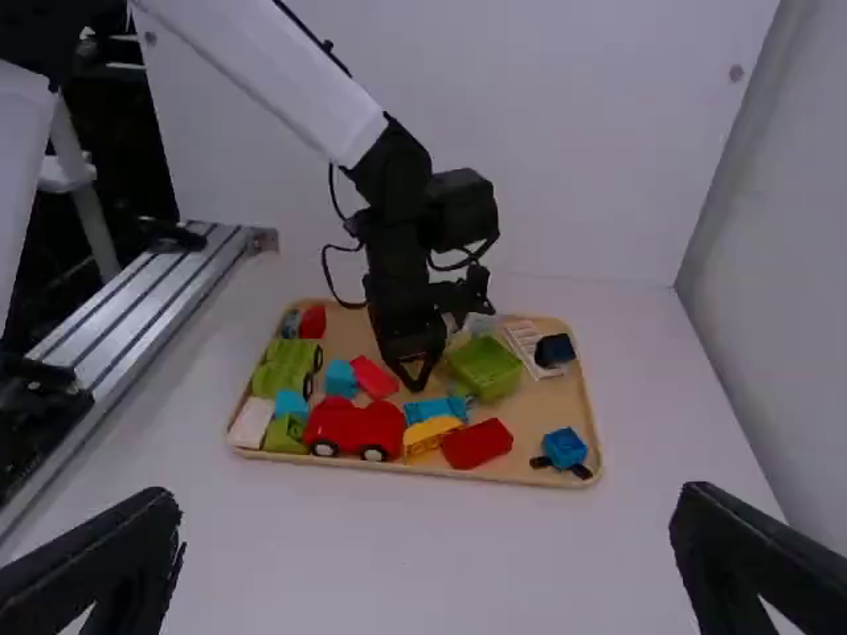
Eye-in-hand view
Q: Pick the red block seen at [471, 446] as your reference: is the red wheeled car to the left or to the right in the frame?
Options: right | left
A: left
Q: If the gripper moves 60 centimeters straight forward, do its fingertips undershoot the position level with the red block seen at [471, 446]?
Options: Yes | No
A: No
